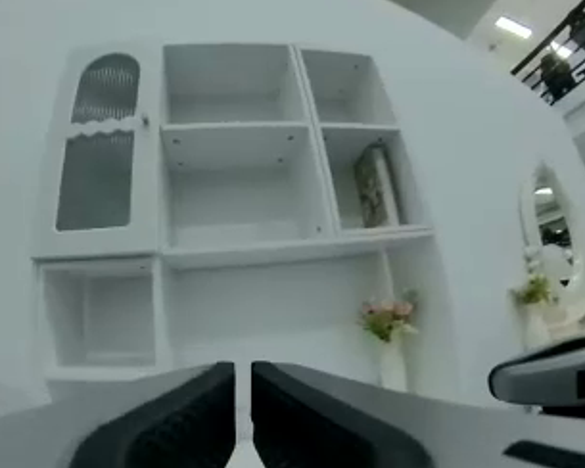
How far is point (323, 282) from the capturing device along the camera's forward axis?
0.92m

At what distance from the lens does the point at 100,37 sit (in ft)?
3.08

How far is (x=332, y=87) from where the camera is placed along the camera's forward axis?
1.03 meters

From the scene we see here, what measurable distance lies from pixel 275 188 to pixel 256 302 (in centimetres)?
37.2

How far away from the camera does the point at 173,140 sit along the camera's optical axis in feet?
2.30

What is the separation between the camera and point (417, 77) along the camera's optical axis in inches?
51.05

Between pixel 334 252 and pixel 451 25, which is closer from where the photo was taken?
pixel 334 252

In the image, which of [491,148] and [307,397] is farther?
[491,148]

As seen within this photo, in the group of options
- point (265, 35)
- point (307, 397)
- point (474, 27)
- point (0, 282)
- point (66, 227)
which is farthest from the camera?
point (474, 27)

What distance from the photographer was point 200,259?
685mm

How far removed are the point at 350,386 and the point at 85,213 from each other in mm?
666

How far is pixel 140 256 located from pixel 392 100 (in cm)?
84.9

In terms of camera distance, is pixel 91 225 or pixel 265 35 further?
pixel 265 35

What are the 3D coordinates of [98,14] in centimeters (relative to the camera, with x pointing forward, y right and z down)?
(97.1, -88.2, -106.2)

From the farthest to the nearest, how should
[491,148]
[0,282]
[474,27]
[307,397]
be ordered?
[474,27] → [491,148] → [0,282] → [307,397]

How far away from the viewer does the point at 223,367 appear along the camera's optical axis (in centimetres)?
10.2

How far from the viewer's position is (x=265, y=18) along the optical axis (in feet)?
3.85

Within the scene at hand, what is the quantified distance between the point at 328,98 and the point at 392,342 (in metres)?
0.90

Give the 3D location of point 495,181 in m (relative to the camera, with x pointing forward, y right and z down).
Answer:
(1.251, 0.962, -0.236)

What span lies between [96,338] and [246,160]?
0.71m

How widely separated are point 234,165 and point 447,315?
2.499 feet

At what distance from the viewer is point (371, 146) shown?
35.32 inches

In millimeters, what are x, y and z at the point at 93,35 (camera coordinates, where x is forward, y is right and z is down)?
(934, -856, -898)
